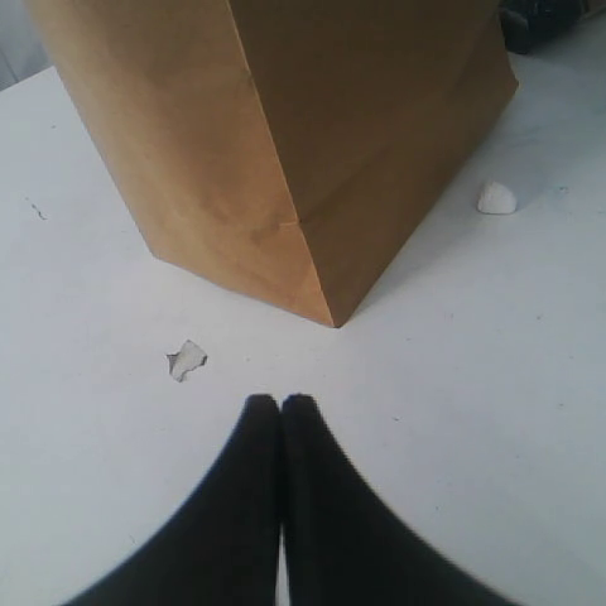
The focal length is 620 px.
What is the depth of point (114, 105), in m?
0.283
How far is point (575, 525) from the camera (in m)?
0.218
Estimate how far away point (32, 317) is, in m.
0.382
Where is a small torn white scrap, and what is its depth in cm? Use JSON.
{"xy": [187, 359], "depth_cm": 32.5}
